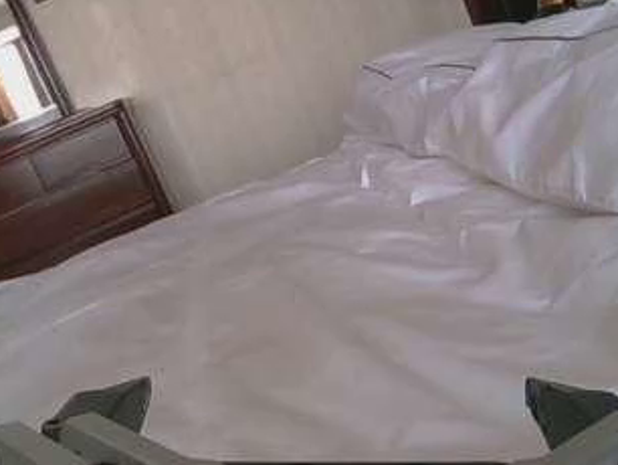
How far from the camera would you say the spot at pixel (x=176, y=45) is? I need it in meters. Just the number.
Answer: 3.394
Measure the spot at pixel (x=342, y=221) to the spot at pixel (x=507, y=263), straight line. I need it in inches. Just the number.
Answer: 12.1
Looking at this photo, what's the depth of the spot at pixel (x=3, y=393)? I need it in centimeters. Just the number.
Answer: 85.4
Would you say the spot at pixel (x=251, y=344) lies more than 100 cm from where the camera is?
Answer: No
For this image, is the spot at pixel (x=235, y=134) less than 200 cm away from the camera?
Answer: No
